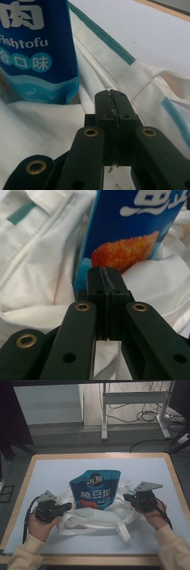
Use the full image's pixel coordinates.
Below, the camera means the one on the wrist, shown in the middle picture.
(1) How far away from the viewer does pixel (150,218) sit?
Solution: 130 mm.
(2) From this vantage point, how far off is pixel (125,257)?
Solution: 158 mm.
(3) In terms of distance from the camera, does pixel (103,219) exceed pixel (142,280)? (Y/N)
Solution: N.
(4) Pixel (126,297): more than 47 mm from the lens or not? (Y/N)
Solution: Y.
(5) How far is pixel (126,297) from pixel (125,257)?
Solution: 80 mm.
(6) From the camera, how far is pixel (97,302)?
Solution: 86 mm.
